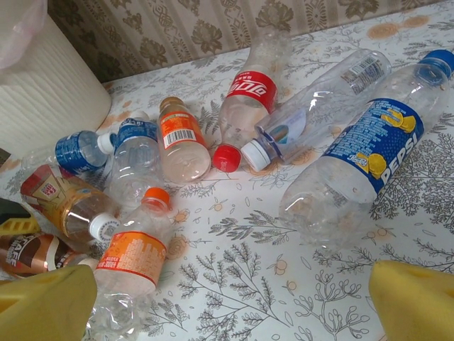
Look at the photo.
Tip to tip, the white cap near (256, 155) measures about 32 mm.
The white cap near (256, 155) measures 22 mm across.
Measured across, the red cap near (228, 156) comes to 30 mm.
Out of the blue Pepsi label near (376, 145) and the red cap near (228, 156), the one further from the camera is the red cap.
